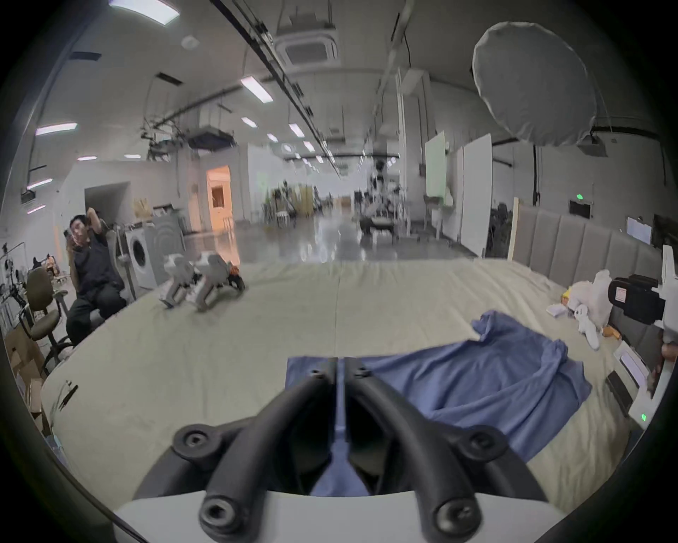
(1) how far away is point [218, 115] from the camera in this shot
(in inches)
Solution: 175.4 inches
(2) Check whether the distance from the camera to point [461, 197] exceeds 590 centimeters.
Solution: no
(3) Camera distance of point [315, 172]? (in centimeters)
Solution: 684.5 centimeters
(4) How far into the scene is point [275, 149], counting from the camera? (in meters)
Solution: 6.527 meters
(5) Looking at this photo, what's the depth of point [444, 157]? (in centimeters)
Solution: 299.7 centimeters
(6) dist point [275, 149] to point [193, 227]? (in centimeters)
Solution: 420.3 centimeters
